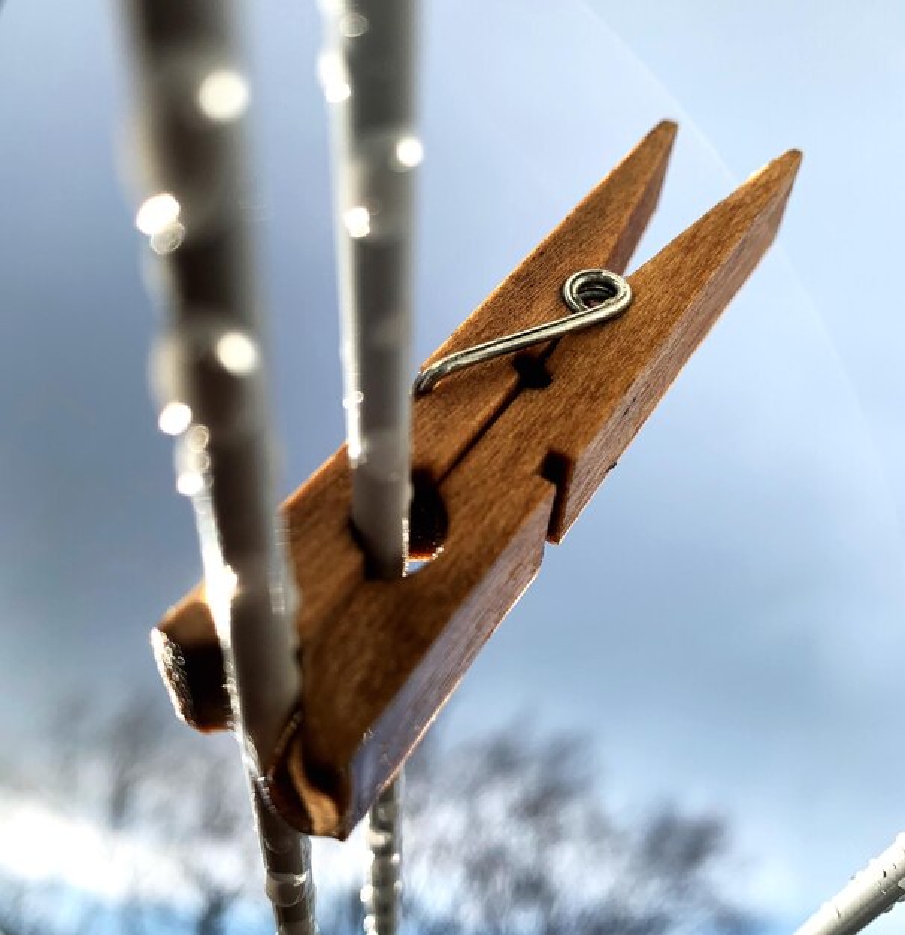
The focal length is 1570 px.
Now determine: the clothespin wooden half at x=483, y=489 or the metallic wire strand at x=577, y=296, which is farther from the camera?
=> The metallic wire strand.
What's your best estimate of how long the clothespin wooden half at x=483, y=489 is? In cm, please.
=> 6.4 cm.
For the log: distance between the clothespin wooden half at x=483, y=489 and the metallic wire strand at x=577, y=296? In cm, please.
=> 2.9 cm.
